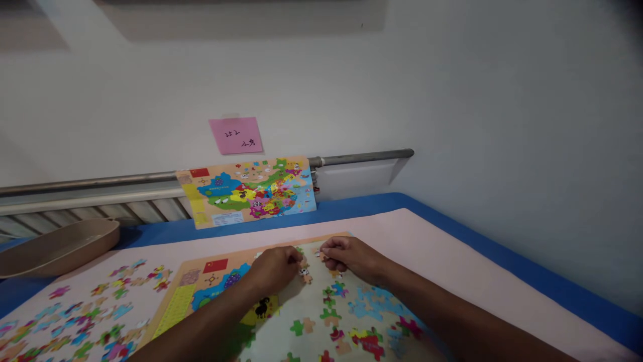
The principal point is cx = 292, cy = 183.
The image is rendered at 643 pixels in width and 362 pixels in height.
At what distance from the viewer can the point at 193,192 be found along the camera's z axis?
1.723 feet

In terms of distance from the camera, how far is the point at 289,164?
0.528 metres

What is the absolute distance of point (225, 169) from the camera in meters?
0.511

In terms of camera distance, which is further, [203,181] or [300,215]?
[300,215]

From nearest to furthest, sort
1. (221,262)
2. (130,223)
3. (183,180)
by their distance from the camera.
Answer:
1. (221,262)
2. (183,180)
3. (130,223)

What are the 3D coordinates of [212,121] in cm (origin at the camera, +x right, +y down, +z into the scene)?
(-24.7, -25.3, 48.9)

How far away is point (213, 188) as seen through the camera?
526mm

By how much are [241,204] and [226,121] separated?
1.178 ft

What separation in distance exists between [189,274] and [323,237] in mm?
350

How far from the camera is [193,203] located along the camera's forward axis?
1.772 ft

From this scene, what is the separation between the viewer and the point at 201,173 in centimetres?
50.3

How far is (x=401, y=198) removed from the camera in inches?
22.65

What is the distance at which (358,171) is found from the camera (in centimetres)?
67.5

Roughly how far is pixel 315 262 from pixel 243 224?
0.295 m

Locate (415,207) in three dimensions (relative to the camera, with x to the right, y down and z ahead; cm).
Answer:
(41.0, 11.0, 52.7)

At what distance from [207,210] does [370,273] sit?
20.30 inches

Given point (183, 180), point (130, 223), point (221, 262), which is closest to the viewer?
point (221, 262)

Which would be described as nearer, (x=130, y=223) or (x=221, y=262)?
(x=221, y=262)

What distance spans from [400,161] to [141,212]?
105.3cm

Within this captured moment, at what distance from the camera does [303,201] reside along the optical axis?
1.876 feet

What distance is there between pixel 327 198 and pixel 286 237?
335mm

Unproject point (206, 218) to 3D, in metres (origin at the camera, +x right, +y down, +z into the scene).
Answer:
(-0.300, 0.166, 0.553)
